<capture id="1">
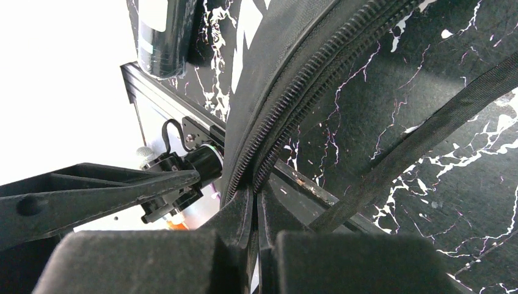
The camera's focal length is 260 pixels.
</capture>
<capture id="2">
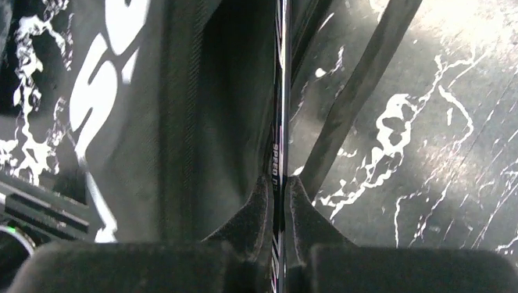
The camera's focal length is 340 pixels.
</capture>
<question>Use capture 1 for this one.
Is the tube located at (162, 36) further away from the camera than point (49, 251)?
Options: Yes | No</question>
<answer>Yes</answer>
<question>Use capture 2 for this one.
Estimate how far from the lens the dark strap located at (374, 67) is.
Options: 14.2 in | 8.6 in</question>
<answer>8.6 in</answer>
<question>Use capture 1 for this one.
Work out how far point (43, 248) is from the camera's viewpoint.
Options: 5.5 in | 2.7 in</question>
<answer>5.5 in</answer>
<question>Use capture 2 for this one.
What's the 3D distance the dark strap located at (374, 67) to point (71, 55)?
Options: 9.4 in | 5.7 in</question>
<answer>9.4 in</answer>
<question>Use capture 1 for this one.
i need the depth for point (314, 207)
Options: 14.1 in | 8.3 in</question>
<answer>14.1 in</answer>
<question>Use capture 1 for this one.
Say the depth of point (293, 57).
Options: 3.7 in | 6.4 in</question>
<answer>3.7 in</answer>
